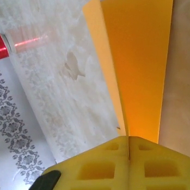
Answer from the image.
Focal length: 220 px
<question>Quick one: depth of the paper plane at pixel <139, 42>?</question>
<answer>Close to 10.4 cm.</answer>
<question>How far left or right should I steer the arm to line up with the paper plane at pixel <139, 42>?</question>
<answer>Estimate: 0.6 cm right.</answer>
